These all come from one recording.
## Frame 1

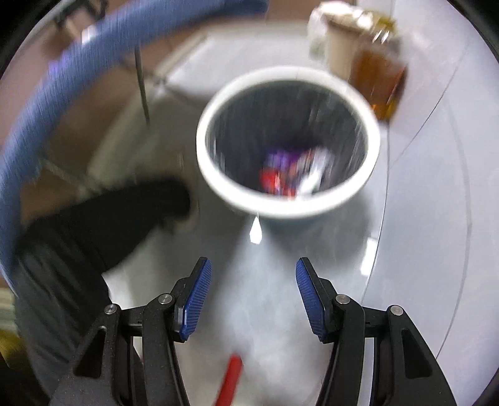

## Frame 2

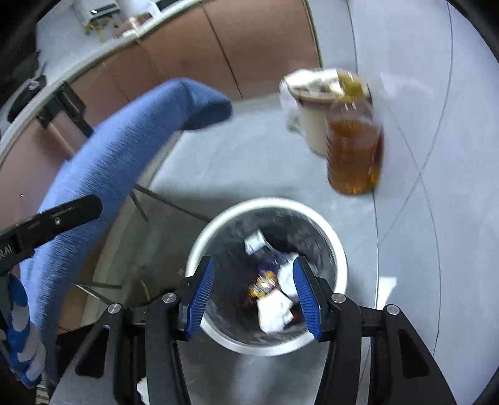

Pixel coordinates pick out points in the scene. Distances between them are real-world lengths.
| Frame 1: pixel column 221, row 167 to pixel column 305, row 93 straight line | 192 millimeters. |
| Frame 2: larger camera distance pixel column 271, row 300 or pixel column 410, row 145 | Pixel column 271, row 300. |
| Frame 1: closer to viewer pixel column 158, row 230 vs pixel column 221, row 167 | Pixel column 221, row 167. |
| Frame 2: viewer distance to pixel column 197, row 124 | 384 millimeters. |
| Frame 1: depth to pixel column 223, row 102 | 264 millimeters. |
